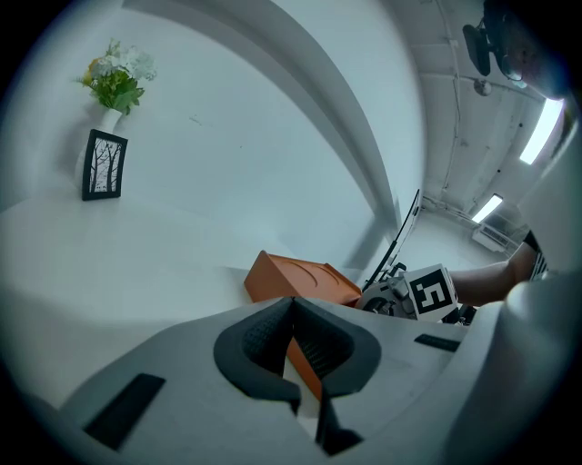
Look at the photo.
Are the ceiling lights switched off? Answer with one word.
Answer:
No
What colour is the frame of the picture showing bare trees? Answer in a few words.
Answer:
Black
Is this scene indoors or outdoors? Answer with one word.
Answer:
Indoors
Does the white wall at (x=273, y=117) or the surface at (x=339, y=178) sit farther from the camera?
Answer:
the surface at (x=339, y=178)
